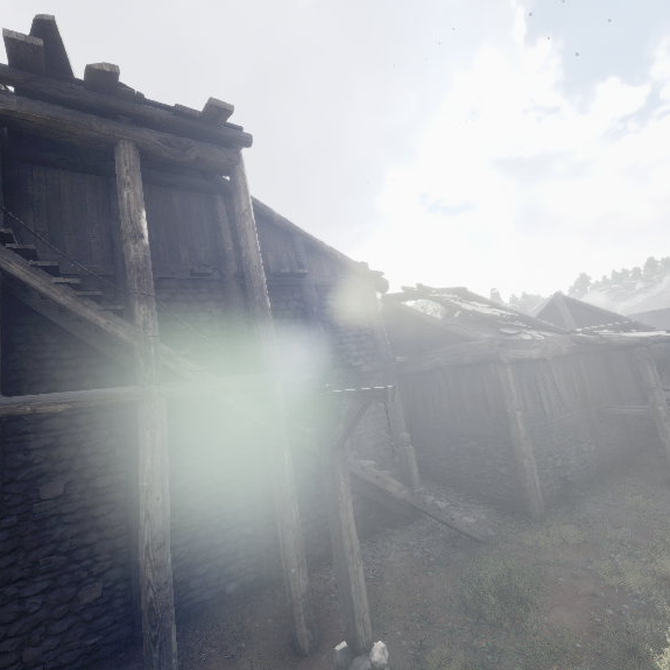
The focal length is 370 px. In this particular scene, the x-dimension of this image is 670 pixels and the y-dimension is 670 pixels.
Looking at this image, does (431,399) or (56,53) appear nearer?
(56,53)

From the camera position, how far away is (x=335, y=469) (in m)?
5.36

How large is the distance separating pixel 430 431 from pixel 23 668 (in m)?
12.3

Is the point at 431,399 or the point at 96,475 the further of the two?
the point at 431,399

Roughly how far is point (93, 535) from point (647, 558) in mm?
11916

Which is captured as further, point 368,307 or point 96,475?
point 368,307

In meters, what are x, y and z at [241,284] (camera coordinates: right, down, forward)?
(-2.54, -1.37, 10.06)

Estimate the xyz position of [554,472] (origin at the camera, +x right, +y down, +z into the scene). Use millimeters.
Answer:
(7168, 4489, 12455)

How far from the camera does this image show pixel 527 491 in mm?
11304

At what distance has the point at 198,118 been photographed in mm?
7507

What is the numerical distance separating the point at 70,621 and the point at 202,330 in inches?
237

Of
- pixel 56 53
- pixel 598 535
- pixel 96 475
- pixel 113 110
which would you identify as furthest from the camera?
pixel 598 535

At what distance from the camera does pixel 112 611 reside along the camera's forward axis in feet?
23.8

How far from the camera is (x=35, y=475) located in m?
6.99

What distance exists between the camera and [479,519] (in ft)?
37.4

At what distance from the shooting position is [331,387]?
5.57 meters

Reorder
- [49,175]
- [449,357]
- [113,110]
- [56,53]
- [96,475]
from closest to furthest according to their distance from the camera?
1. [56,53]
2. [113,110]
3. [96,475]
4. [49,175]
5. [449,357]

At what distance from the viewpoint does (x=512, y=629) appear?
701 centimetres

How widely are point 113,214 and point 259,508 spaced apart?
777cm

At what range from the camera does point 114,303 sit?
27.3 ft

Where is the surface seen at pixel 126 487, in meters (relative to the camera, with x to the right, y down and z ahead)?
(-4.32, 3.15, 7.75)

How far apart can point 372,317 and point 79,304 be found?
8.31 meters

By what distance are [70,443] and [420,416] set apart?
11.7 meters
